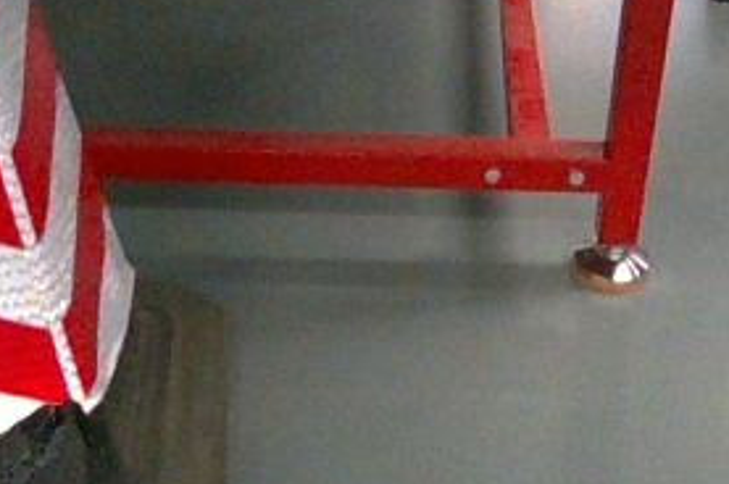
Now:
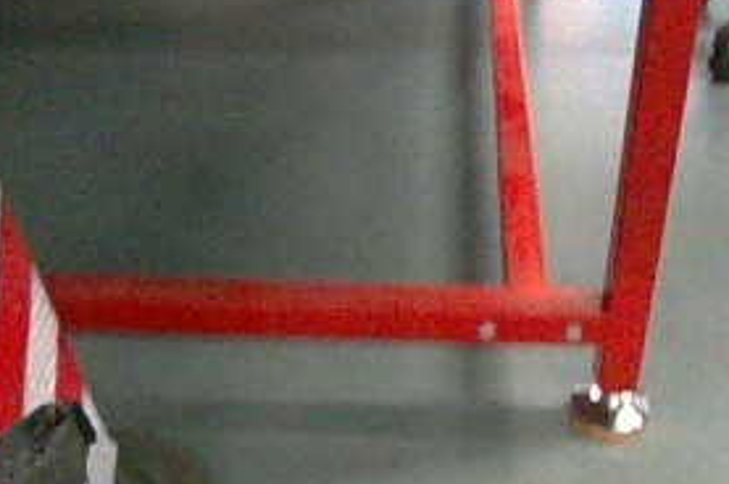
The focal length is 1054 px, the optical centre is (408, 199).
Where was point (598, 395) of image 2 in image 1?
[600, 250]
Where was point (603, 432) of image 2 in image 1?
[605, 283]
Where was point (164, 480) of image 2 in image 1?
[180, 315]
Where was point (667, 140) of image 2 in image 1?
out of view
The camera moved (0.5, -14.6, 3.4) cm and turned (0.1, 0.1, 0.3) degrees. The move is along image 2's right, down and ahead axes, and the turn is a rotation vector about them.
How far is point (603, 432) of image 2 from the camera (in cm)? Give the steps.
Same point in image 1: (605, 283)
Lens distortion: small
Corrected for the turn = (605, 283) rotated by (-0.1, -0.1, -0.3) degrees = (604, 284)
Parallax in y = 284 − 432 = -148 px
Pixels from centre = 284 − 199 = 85 px
Depth = (focal length × move down − pixels from centre × move ahead) ÷ parallax = (1054 × (-14.6) − 85 × 3.4) ÷ (-148) = (-15388.4 − 289) ÷ (-148) = -15677.4 ÷ (-148) = 105.9 cm
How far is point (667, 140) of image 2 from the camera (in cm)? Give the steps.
Same point in image 1: out of view, so can't triangulate
Estimated depth ≈ 87.4 cm
